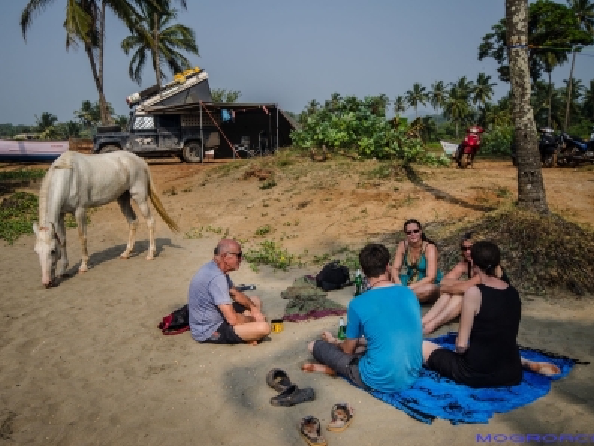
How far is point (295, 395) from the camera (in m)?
3.438
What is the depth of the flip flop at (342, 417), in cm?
314.1
